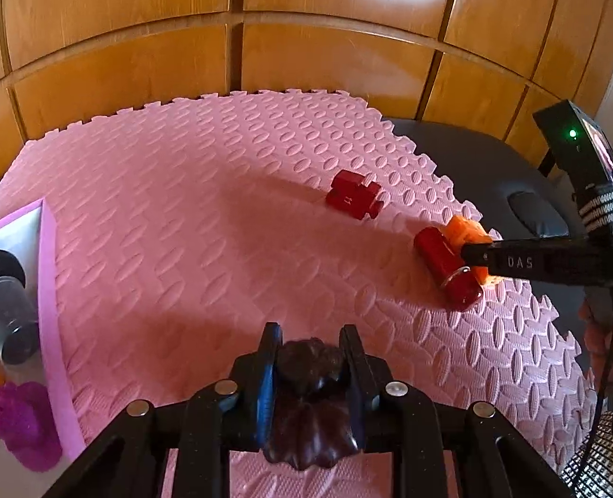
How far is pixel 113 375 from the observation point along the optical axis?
0.132 m

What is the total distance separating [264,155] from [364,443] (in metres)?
0.283

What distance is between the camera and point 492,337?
7.19 inches

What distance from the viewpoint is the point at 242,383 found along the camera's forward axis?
8.1cm

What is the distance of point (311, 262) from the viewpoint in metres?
0.211

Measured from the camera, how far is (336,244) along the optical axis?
0.742ft

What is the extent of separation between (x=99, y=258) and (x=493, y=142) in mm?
738

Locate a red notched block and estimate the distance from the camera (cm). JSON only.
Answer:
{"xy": [354, 195], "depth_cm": 23.5}

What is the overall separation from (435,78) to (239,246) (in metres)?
0.555

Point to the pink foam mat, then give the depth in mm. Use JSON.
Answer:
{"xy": [197, 228], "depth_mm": 217}

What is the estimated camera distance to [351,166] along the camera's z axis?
0.304 meters

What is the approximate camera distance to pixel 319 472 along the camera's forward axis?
0.117m

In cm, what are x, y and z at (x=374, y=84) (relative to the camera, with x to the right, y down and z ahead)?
(12.9, -31.3, 48.3)

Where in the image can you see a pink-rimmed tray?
[50, 285]

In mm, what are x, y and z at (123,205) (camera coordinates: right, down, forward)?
(-164, -39, 223)

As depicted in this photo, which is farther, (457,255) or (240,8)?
(240,8)

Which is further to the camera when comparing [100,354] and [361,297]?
[361,297]

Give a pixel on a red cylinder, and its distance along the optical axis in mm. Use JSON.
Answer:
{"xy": [446, 268], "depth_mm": 195}

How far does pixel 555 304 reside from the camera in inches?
8.44

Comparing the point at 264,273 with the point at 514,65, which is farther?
the point at 514,65

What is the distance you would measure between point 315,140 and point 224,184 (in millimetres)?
133
